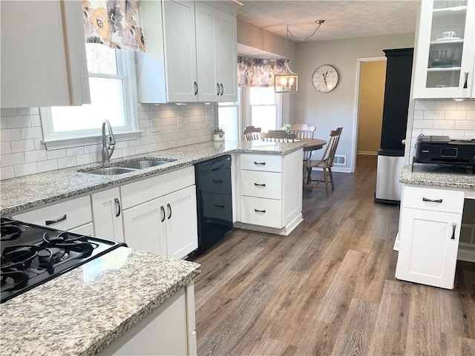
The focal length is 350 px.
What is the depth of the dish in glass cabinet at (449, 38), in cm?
255.5
